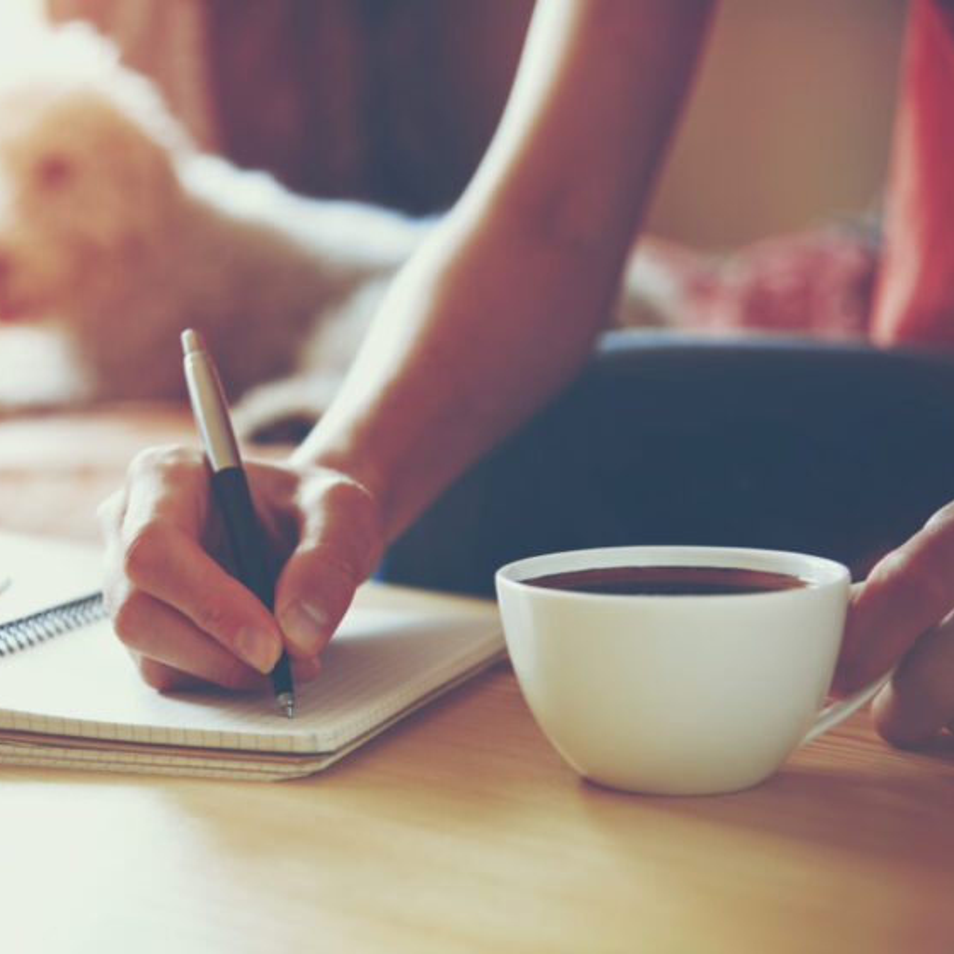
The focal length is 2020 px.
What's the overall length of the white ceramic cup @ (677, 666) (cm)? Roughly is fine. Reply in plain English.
The longest side of the white ceramic cup @ (677, 666) is approximately 10 cm.
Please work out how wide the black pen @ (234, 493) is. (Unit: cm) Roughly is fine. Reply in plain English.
The black pen @ (234, 493) is roughly 1 cm across.
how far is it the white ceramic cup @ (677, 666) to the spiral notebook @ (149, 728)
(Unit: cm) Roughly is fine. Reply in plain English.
The vector from the white ceramic cup @ (677, 666) to the spiral notebook @ (149, 728) has a length of 16 cm.
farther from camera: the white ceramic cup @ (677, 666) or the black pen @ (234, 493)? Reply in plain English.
Checking the white ceramic cup @ (677, 666) against the black pen @ (234, 493), the farther from the camera turns out to be the black pen.
